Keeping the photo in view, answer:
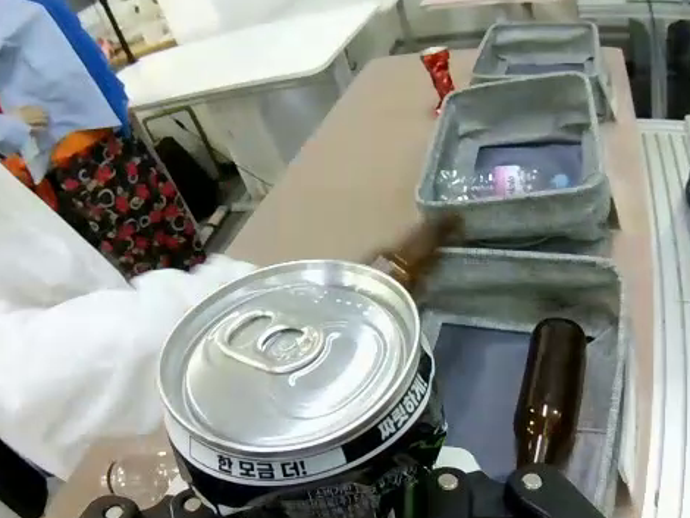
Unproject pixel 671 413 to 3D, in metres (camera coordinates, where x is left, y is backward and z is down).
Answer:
(-0.392, -0.532, 0.175)

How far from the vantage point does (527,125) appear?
2.504 feet

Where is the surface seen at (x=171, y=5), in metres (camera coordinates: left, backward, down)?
(0.702, -1.966, -1.070)

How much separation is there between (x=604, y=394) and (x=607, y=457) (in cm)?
11.3

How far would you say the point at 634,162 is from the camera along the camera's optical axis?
0.687 m

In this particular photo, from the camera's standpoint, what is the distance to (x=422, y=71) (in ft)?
3.615

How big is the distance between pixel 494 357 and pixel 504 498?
0.436m

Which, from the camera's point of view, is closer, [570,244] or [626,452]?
[626,452]

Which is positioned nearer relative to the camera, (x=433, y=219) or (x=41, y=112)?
(x=433, y=219)

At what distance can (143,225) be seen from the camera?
1598mm

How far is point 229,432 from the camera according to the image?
90mm

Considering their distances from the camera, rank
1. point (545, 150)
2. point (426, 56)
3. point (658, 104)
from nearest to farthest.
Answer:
1. point (545, 150)
2. point (426, 56)
3. point (658, 104)

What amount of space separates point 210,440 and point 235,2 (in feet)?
7.571

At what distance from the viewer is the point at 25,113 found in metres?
1.243

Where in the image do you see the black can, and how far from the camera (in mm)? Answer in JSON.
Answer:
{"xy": [294, 370], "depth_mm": 100}

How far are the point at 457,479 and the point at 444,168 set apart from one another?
2.062 feet

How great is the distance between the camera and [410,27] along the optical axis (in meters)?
3.463

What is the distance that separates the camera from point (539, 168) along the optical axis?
720 mm
